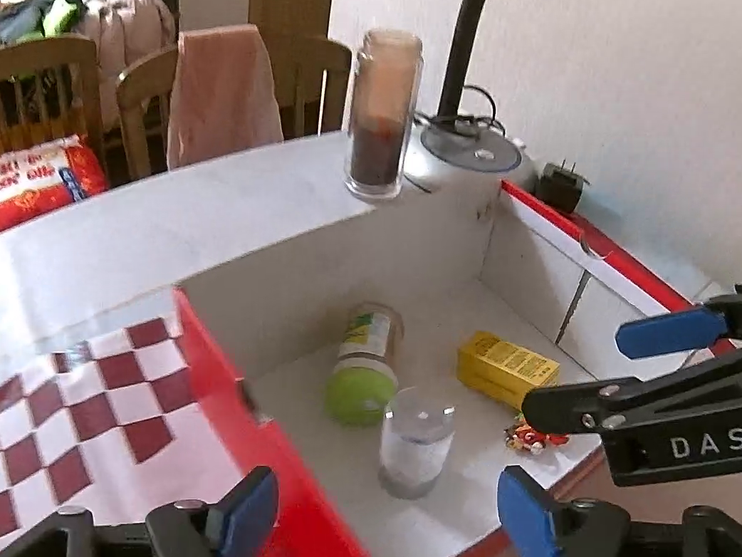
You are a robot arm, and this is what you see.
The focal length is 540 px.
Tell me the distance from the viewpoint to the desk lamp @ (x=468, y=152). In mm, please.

601

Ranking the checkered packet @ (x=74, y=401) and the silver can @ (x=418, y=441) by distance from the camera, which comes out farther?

checkered packet

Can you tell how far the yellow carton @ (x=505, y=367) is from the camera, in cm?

36.0

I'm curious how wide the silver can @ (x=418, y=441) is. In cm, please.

3.9

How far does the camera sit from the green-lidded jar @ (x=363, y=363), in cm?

34.0

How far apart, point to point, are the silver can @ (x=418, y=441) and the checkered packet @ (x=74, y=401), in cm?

24.1

